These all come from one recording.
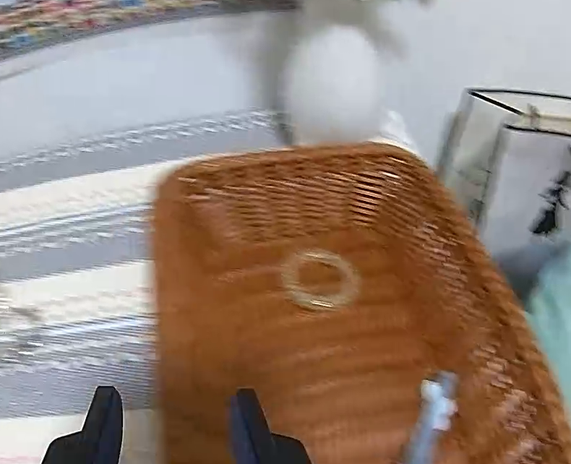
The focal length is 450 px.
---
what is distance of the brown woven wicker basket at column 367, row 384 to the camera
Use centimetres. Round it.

It's 23 centimetres away.

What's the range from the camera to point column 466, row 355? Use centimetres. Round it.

It's about 24 centimetres away.

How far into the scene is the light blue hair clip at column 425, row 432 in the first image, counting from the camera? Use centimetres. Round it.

21 centimetres.

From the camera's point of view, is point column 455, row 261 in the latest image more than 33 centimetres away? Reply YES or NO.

NO

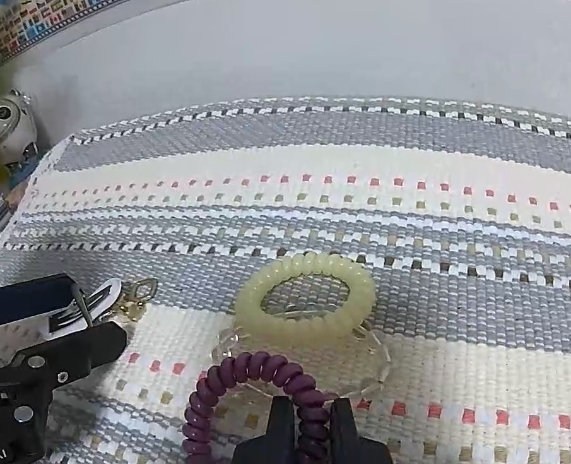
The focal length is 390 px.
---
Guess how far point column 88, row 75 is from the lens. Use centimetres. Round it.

Close to 33 centimetres.

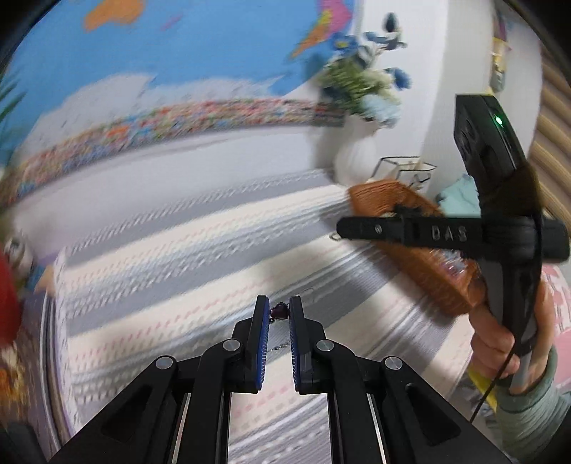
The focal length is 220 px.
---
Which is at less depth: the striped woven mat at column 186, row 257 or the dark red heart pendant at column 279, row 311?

The dark red heart pendant sits closer.

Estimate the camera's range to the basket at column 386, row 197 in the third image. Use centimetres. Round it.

Roughly 41 centimetres from the viewpoint.

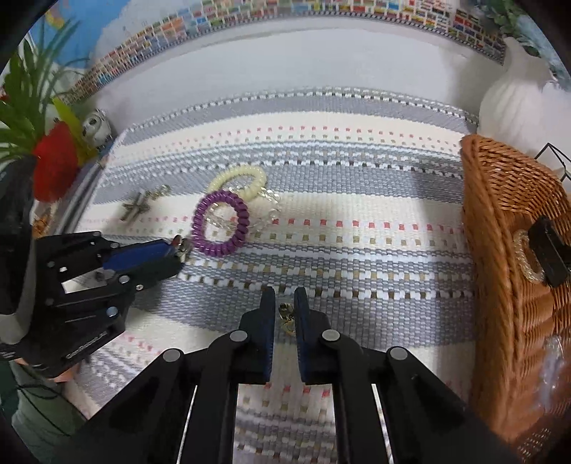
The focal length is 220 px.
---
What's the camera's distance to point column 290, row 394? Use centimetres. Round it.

About 12 centimetres from the camera.

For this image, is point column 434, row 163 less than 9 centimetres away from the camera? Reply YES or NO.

NO

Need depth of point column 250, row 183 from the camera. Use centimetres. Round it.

About 20 centimetres.

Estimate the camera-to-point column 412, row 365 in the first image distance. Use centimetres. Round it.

25 centimetres, roughly.

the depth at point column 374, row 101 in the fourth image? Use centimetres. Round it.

Maybe 23 centimetres.

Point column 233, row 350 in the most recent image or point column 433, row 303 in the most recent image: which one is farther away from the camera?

Point column 433, row 303 in the most recent image is further.

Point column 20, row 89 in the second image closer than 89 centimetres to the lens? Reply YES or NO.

YES

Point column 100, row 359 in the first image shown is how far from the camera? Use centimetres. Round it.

Around 26 centimetres.

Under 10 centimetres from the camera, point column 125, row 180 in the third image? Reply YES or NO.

NO

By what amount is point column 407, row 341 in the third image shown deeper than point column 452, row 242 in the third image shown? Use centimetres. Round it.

About 14 centimetres.

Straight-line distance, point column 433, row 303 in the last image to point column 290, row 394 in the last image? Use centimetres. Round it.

They're about 12 centimetres apart.

